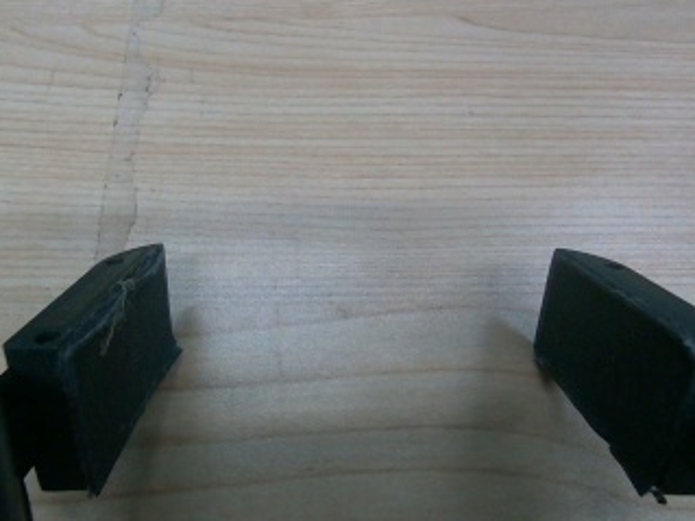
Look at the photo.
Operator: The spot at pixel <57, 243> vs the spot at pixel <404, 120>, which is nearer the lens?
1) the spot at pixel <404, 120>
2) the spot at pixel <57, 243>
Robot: 2) the spot at pixel <57, 243>
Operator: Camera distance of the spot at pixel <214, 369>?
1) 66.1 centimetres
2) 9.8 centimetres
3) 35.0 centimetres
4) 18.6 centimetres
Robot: 2) 9.8 centimetres
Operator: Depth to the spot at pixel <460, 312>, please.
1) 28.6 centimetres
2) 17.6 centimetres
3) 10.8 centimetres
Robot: 3) 10.8 centimetres
